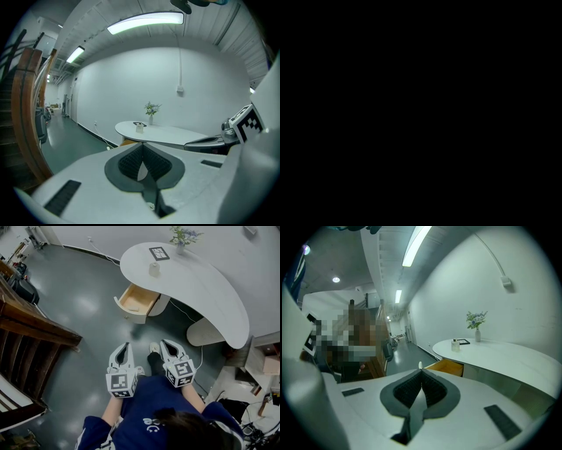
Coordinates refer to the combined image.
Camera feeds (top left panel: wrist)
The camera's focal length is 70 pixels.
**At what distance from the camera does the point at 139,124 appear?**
607 mm.

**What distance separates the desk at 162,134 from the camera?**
623 mm.

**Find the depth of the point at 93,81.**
1474 mm.

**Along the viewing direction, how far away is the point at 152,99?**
1029 mm.

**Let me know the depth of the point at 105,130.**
1349 mm.

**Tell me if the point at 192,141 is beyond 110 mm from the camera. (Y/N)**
Y.

